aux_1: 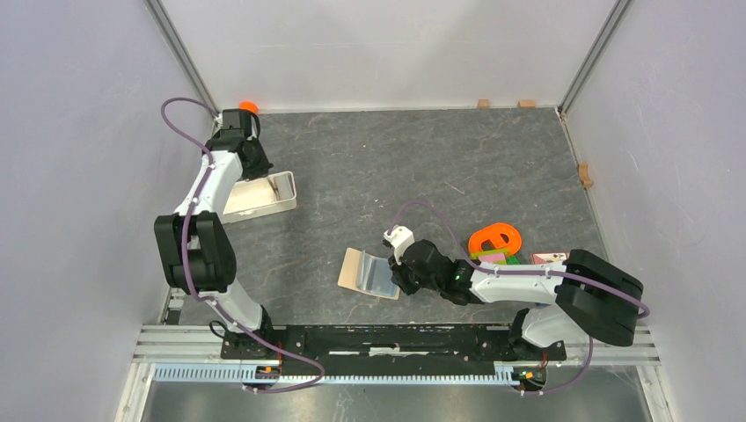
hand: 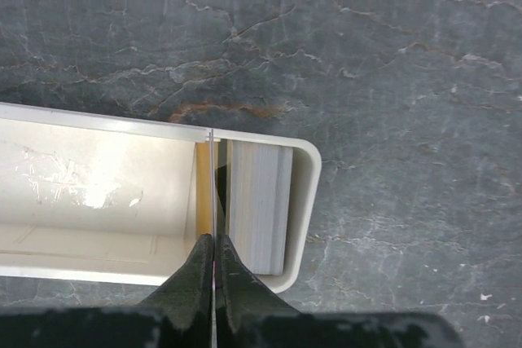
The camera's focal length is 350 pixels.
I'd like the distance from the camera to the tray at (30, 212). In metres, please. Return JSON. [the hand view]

{"answer_m": 0.247}

